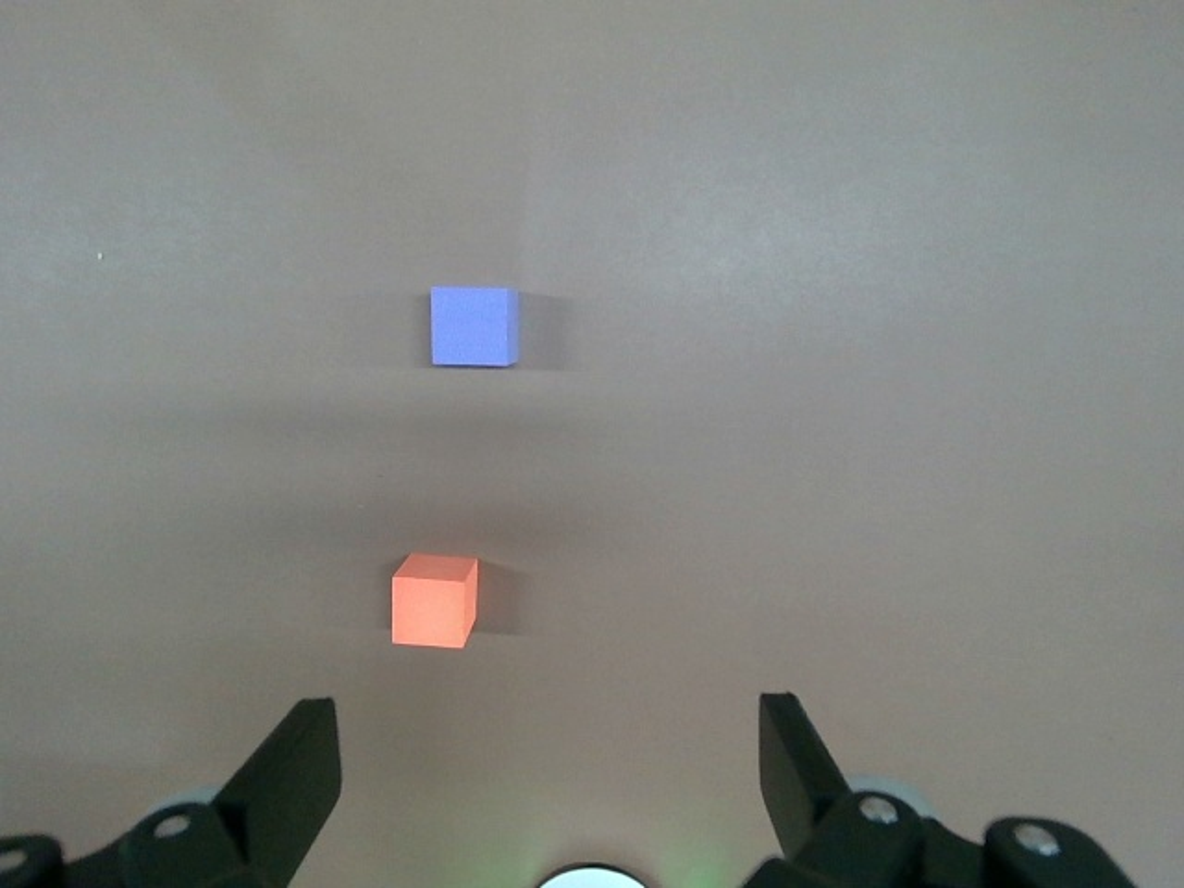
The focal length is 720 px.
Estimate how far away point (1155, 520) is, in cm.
61.9
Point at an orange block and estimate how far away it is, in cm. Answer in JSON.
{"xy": [433, 587], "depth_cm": 60.1}
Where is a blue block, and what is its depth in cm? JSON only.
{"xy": [474, 319], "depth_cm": 55.5}
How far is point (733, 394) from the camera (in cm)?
61.5
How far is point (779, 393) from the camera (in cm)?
61.3
